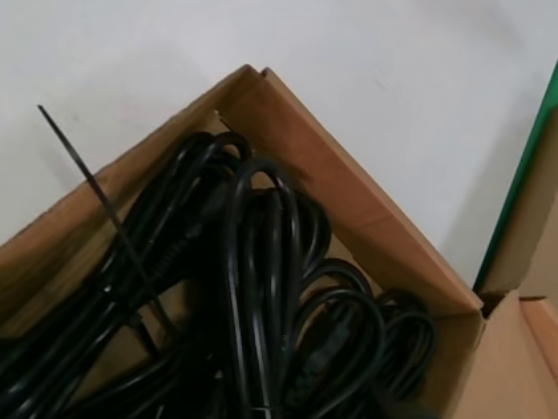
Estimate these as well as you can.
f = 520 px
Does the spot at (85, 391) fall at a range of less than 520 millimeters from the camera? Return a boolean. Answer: true
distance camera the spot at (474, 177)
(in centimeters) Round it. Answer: 40 centimeters
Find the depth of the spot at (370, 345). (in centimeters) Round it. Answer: 28 centimeters
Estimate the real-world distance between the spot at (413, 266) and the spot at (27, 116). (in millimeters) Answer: 214 millimeters
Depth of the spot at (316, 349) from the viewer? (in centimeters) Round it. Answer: 27 centimeters
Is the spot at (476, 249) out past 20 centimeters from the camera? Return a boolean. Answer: true
